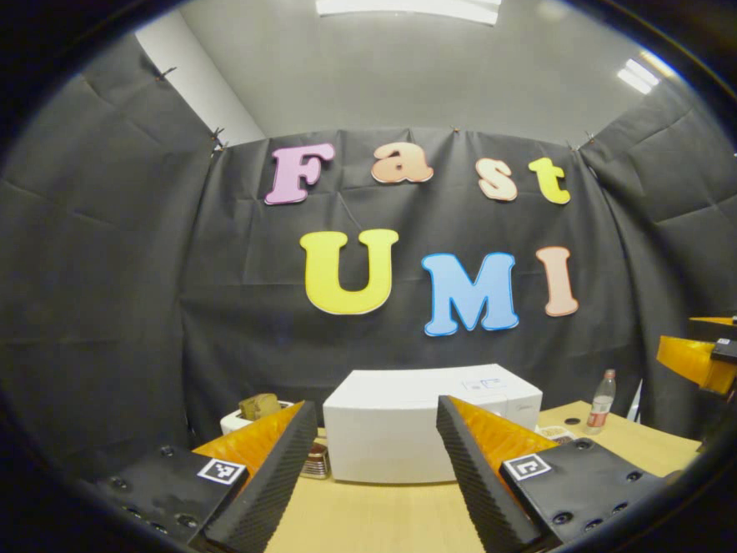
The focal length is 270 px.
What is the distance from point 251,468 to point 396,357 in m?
0.847

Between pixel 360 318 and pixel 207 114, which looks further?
pixel 207 114

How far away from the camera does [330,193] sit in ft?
3.413

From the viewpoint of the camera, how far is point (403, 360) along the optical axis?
863mm

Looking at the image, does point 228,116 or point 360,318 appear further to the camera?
point 228,116

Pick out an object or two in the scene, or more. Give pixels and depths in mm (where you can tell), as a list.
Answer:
- white microwave (415, 423): 419 mm
- dark cup (316, 460): 455 mm
- plastic bottle (600, 401)
- wooden table (374, 528)

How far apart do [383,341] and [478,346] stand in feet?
1.120

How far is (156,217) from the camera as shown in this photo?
73.0 cm

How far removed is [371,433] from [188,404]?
32.77 inches

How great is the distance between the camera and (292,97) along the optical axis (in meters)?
2.059

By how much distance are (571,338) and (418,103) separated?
2.550m

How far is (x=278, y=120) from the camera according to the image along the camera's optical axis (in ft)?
7.774

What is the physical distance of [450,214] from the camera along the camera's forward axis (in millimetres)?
992

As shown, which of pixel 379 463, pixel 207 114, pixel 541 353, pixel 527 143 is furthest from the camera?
pixel 207 114

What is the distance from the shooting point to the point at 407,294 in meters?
0.921

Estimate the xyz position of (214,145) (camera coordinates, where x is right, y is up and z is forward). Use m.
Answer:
(-0.830, 0.806, 1.097)

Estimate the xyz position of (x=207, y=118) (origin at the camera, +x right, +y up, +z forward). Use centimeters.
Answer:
(-136.7, 153.1, 155.3)

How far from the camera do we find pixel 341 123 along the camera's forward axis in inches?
94.54
